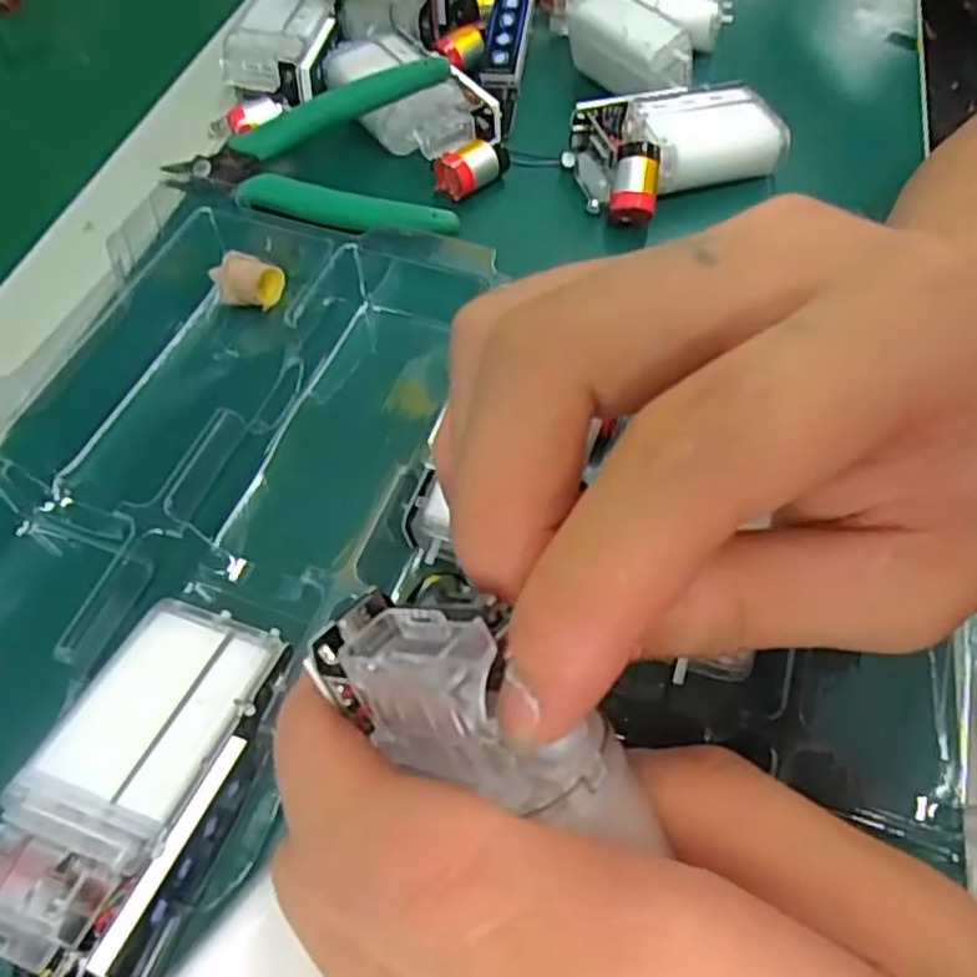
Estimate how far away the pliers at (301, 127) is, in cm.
30.8
